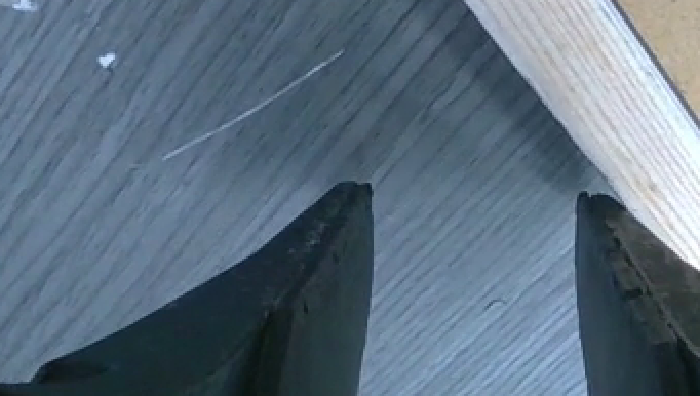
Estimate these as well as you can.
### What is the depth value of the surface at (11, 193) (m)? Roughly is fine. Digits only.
0.16

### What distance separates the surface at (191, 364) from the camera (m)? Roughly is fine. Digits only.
0.08

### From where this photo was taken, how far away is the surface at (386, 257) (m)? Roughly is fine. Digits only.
0.17

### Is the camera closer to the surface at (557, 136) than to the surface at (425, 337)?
yep

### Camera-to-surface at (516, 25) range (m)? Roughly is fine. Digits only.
0.12

